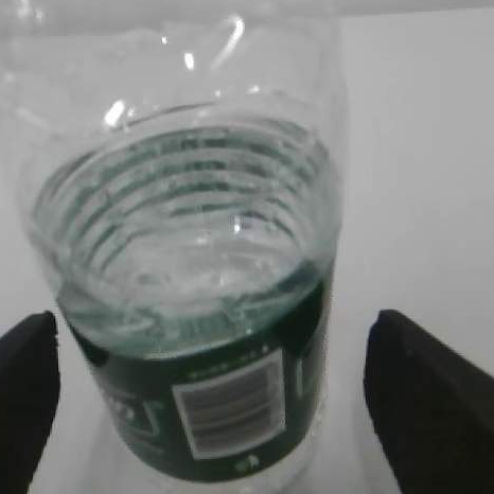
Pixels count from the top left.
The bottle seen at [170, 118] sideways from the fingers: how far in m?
From here, 0.018 metres to the left.
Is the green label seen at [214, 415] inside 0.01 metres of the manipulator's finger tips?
no
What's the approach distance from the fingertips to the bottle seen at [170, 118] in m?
About 0.187 metres, forward only.
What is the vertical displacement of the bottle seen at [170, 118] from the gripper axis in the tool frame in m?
Looks like 0.005 metres up.
